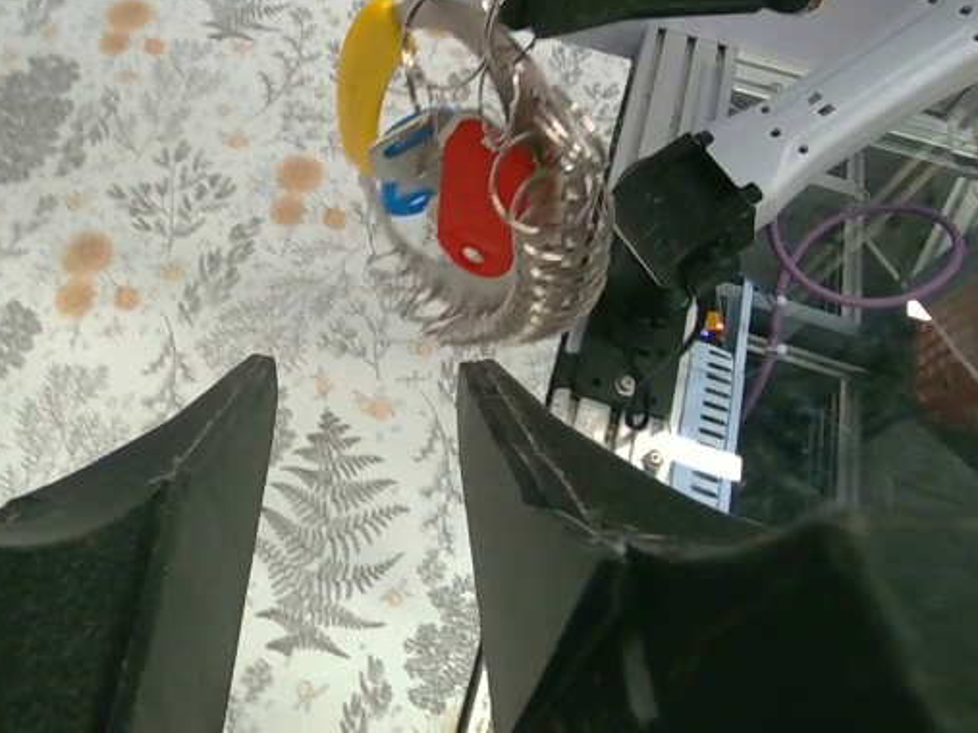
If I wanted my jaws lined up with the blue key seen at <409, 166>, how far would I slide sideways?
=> Right 1.1 cm
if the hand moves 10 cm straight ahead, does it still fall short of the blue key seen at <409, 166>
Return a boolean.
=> False
